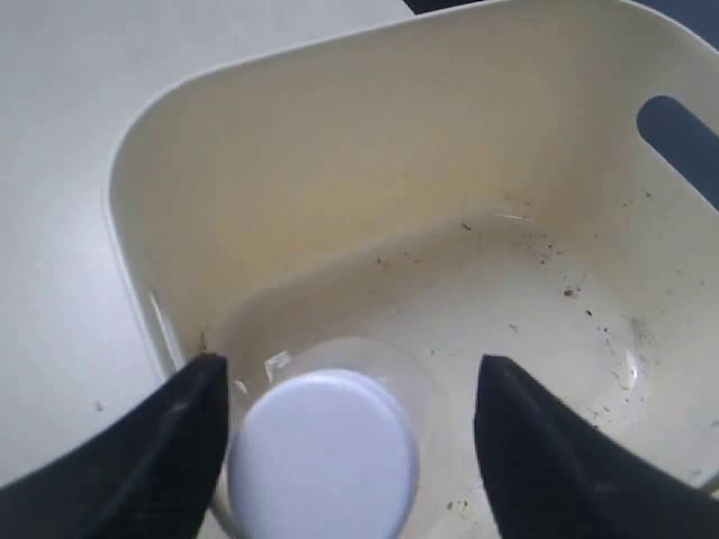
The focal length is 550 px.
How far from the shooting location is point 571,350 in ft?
0.977

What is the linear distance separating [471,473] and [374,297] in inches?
3.98

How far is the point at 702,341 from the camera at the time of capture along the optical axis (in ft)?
0.879

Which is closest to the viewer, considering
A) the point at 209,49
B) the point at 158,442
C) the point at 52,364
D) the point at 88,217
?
the point at 158,442

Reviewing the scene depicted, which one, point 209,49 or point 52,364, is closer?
point 52,364

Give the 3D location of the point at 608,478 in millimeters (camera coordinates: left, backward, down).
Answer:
(-33, -73, 31)

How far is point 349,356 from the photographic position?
287mm

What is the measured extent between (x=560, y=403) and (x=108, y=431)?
74mm

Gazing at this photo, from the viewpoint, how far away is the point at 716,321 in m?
0.261

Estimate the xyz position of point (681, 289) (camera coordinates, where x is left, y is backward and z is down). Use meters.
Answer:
(-0.159, -0.276, 0.021)

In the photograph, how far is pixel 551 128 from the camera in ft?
0.965

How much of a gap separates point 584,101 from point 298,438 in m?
0.238

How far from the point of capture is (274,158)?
0.783 feet

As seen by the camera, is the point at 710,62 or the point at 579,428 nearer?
the point at 579,428

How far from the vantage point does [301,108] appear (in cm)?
22.5

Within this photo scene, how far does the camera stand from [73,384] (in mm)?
269

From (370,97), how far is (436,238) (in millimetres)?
119
